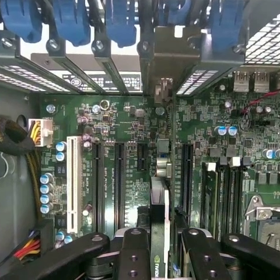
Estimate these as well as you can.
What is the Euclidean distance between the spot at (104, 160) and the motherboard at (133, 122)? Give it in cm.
I'd say 4.4 cm.
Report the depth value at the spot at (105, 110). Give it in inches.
It's about 8.4 in away.
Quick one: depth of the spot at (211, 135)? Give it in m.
Its depth is about 0.210 m.
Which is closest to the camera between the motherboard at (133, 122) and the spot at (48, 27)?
The nearer one is the spot at (48, 27).
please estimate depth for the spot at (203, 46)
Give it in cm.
I'd estimate 10.0 cm.
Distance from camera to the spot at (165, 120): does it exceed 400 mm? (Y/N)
N.
